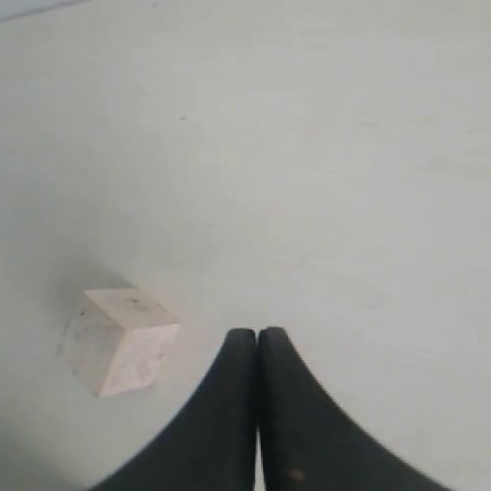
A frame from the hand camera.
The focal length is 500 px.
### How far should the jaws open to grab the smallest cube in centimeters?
About 5.2 centimeters

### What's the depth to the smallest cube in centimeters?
About 24.2 centimeters

